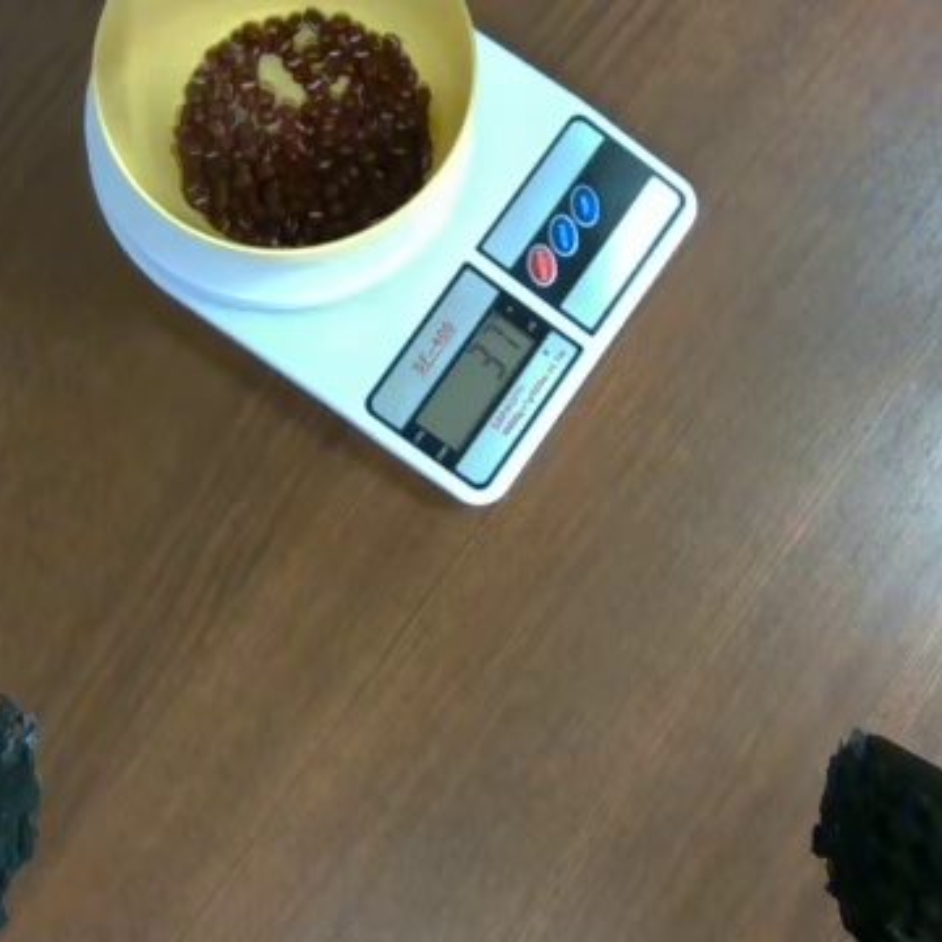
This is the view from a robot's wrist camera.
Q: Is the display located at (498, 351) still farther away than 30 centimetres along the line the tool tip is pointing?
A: No.
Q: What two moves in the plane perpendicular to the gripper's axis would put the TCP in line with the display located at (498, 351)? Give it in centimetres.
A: right: 2.0, down: 2.8
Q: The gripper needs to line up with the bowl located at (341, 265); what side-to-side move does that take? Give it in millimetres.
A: left: 33
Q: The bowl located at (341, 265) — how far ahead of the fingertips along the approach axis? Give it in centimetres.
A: 20.8
